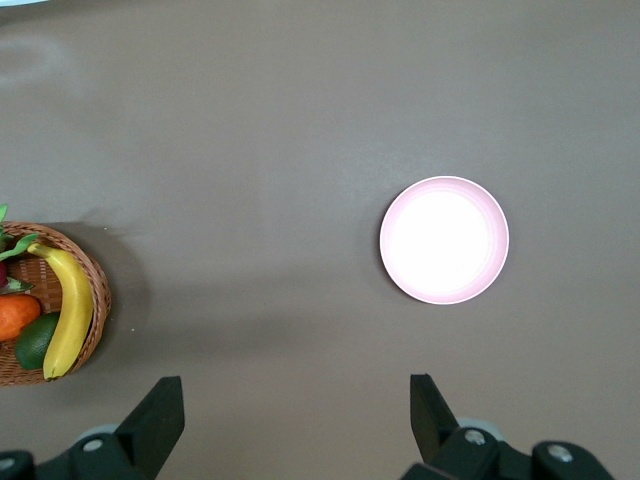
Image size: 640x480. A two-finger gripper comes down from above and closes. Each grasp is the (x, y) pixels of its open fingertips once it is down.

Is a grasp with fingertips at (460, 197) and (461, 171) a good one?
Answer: Yes

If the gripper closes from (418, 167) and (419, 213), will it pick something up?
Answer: Yes

